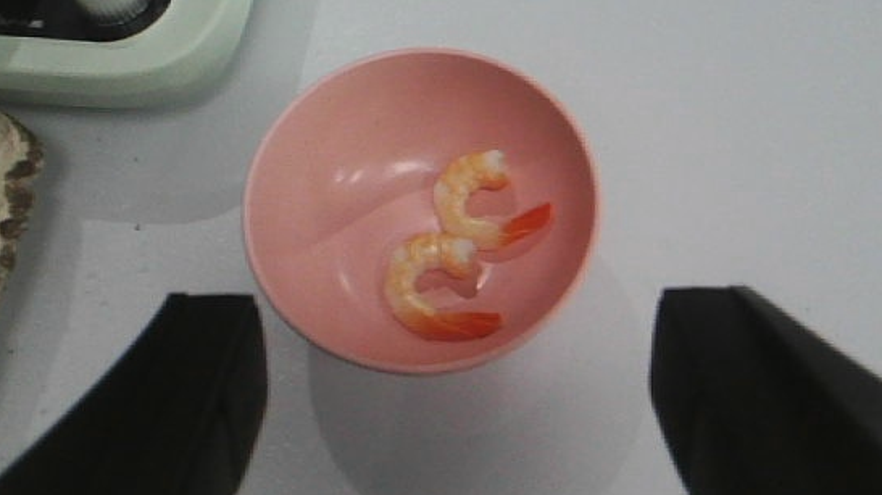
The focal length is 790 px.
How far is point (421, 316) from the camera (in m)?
0.32
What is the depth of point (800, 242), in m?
0.34
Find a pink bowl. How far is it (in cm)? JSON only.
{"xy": [344, 170], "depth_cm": 34.1}
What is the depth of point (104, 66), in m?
0.34
